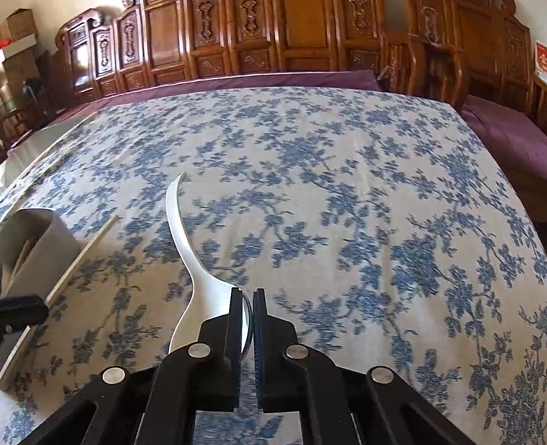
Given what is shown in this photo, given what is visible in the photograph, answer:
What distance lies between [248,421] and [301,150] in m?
0.313

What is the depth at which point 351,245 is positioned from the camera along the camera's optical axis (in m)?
0.236

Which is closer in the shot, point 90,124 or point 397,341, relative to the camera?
point 397,341

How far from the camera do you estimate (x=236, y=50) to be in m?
1.075

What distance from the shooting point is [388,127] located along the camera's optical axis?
0.397 metres

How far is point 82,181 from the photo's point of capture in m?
0.366

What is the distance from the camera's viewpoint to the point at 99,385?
5.0cm

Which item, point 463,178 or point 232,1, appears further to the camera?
point 232,1

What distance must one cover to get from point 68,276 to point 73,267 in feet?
0.040

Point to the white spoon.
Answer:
(182, 242)

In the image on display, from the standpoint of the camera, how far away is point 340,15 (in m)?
0.892

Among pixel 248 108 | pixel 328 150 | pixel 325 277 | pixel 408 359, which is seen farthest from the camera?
pixel 248 108

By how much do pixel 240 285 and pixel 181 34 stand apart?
1368mm

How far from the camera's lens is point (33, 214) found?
242mm

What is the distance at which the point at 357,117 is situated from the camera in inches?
16.71

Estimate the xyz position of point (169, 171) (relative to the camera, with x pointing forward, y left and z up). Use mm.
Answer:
(345, 139, 70)

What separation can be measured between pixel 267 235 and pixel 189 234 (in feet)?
0.253

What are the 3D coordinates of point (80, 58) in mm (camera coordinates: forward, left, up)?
(1205, 1220, 1098)
